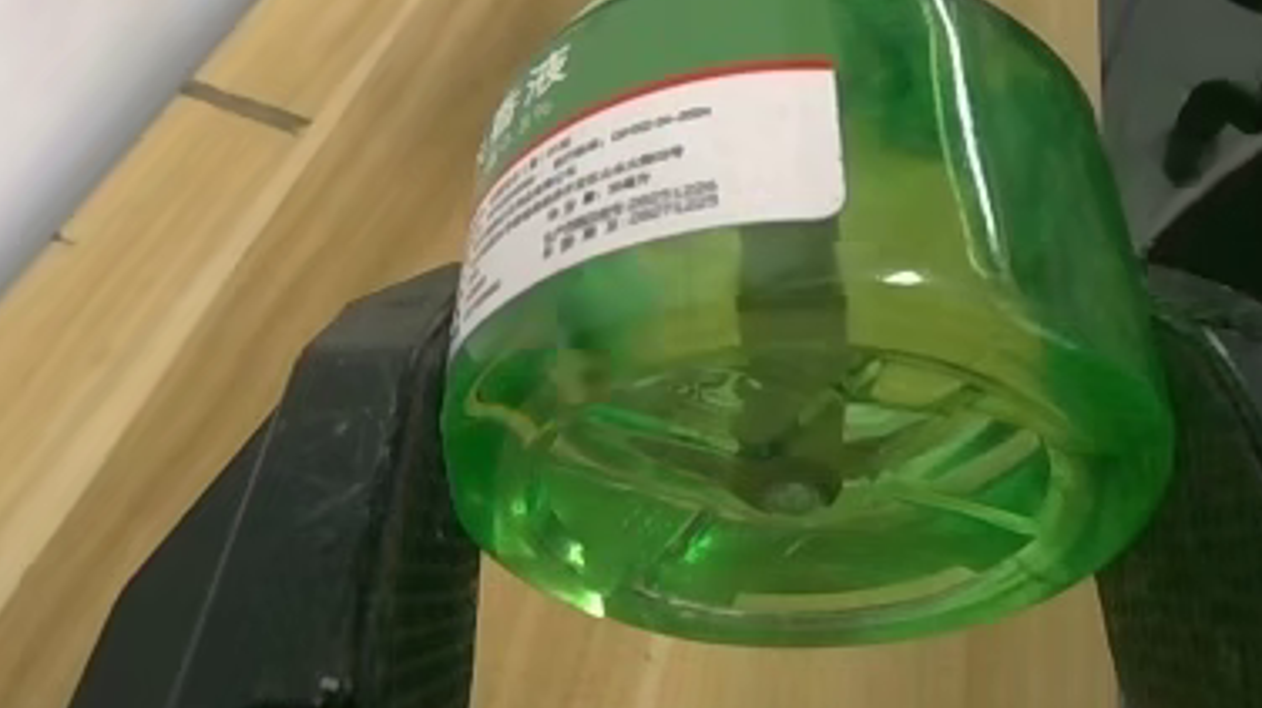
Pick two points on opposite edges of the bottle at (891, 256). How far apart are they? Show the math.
Physical span ≈ 3.8 cm
Opposite edges: (468, 256), (1132, 256)
Span in the image = 1132 - 468 = 664 px
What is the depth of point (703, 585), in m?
0.09
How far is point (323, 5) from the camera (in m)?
0.47
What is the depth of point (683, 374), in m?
0.07
